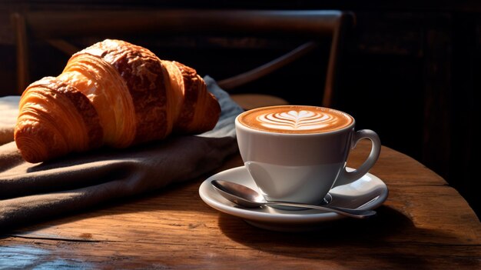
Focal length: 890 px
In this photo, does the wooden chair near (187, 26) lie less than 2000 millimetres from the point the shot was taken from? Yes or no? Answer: Yes
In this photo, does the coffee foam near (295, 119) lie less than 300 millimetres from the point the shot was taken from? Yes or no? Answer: No
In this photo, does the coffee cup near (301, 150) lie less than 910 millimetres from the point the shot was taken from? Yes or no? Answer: Yes
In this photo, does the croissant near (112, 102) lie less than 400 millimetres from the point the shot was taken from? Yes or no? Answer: No
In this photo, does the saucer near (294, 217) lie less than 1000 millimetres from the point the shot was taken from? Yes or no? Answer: Yes
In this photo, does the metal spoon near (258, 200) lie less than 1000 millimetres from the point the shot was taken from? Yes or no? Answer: Yes
